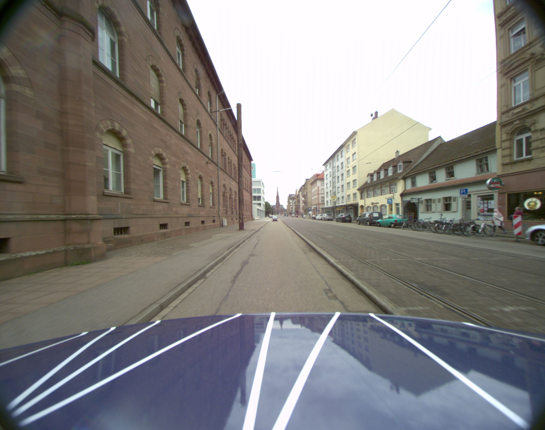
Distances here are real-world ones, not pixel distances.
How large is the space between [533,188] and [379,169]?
26.8 metres

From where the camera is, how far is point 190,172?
15.4m

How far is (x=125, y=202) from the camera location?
868 centimetres

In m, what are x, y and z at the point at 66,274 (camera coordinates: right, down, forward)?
(-5.60, 1.56, 5.17)

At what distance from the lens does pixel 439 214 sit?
19409mm

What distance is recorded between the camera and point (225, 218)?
82.9ft

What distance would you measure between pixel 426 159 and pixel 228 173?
26434mm

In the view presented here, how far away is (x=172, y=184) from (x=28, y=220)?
8179mm

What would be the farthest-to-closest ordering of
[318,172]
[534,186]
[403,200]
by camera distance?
[318,172]
[403,200]
[534,186]

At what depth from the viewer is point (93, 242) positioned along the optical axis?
602 centimetres

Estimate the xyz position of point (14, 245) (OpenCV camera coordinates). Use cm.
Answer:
(-607, 66, 449)

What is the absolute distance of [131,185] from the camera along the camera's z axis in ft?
29.8

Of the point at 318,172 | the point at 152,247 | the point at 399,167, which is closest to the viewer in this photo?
the point at 152,247

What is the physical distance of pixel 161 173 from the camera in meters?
12.8

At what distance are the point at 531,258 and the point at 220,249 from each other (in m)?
11.5

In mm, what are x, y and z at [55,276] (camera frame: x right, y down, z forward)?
(-5714, 1560, 5019)

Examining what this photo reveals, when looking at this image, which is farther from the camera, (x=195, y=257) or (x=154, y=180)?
(x=154, y=180)

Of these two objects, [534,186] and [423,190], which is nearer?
[534,186]

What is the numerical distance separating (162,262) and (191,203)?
9687 millimetres

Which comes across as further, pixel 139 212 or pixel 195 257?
pixel 139 212

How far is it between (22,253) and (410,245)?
13000 mm

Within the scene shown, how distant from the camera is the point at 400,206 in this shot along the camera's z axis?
25.6 metres

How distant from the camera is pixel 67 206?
220 inches
